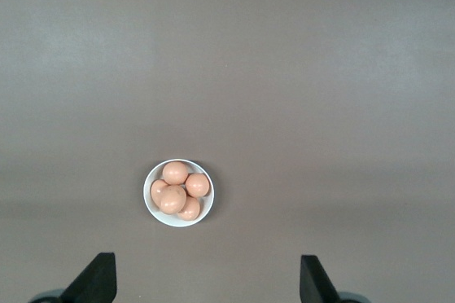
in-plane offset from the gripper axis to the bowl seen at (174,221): 8.6 cm left, 11.5 cm down
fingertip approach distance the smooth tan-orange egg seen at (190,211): 36.0 cm
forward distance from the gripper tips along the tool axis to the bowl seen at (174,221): 37.9 cm
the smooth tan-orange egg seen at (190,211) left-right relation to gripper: Left
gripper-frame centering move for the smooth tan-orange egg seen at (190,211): 5.4 cm left, 9.1 cm down
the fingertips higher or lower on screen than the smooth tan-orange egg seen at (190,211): Lower
